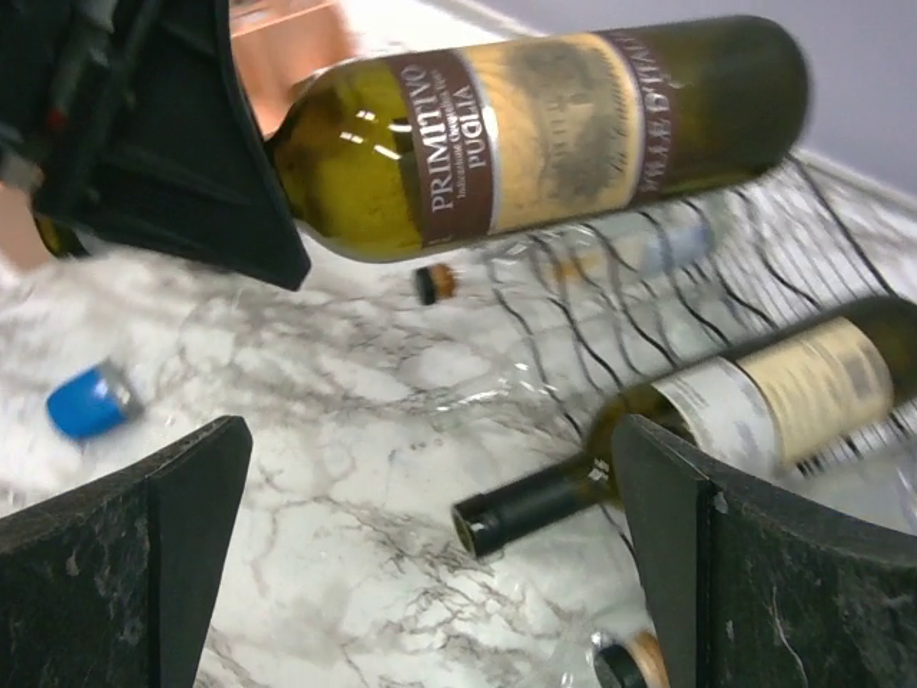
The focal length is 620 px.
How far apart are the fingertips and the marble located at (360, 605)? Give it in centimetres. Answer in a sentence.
The gap from the gripper tips to the marble located at (360, 605) is around 31.2 centimetres.
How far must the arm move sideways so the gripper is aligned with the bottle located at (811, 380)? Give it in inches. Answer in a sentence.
Lining my fingers up with the bottle located at (811, 380) takes a sideways move of 7.4 inches right.
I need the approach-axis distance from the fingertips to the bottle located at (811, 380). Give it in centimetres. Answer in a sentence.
Depth-wise, along the approach, the bottle located at (811, 380) lies in front of the fingers by 11.0 centimetres.
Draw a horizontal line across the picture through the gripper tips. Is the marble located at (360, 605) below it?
Yes.
